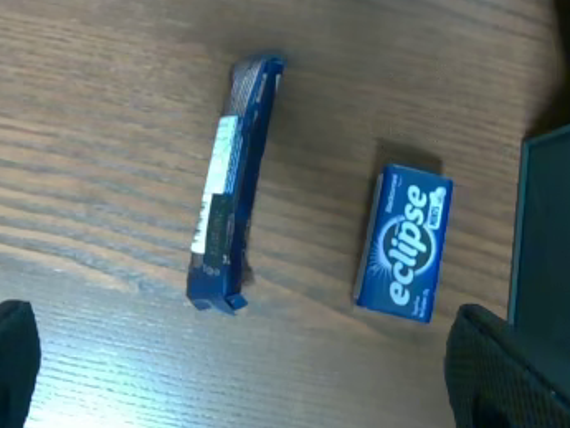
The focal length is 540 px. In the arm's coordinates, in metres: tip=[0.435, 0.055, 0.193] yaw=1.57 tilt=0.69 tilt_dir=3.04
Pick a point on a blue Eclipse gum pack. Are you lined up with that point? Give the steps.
Blue Eclipse gum pack: pixel (397, 280)
Going straight down, the gripper lands at: (204, 290)
Gap right in the picture ≈ 0.098 m
Gap up in the picture ≈ 0.006 m
Picture right, in the arm's axes = (cos(yaw), sin(yaw)) = (cos(1.57), sin(1.57)) = (0.001, 1.000)
Picture up, in the arm's axes = (-sin(yaw), cos(yaw)) = (-1.000, 0.001)
Move = gap right × picture right + gap up × picture up = 0.098 × (0.001, 1.000) + 0.006 × (-1.000, 0.001) = (-0.006, 0.098) m
Target = tip + move = (0.435, 0.055) + (-0.006, 0.098) = (0.429, 0.153) m
Length of the move = √((-0.006)² + 0.098²) = 0.098 m
Lined up (within 0.02 m)? 0.098 ≥ 0.02, so no
